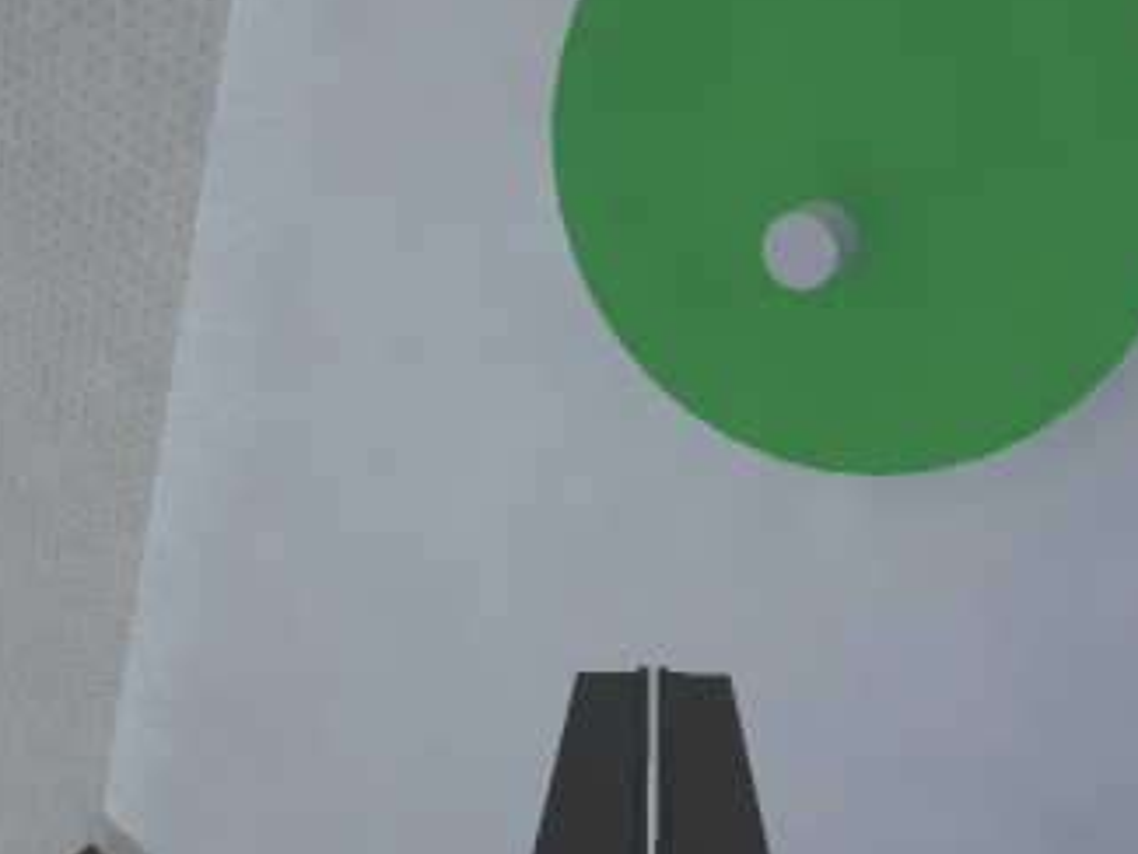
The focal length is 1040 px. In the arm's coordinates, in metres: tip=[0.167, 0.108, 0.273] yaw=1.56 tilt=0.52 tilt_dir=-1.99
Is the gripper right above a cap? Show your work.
Cap: at (810, 243)
Where the gripper would land: (1061, 199)
Error right in the image ≈ -0.087 m
Error up in the image ≈ -0.023 m
Image right, in the arm's axes = (cos(yaw), sin(yaw)) = (cos(1.56), sin(1.56)) = (0.011, 1.000)
Image up, in the arm's axes = (-sin(yaw), cos(yaw)) = (-1.000, 0.011)
Move = error right × image right + error up × image up = -0.087 × (0.011, 1.000) + (-0.023) × (-1.000, 0.011) = (0.022, -0.087) m
Target = tip + move = (0.167, 0.108) + (0.022, -0.087) = (0.189, 0.021) m
Distance to move = √(0.022² + (-0.087)²) = 0.090 m
Lined up (within 0.02 m)? 0.090 ≥ 0.02, so no
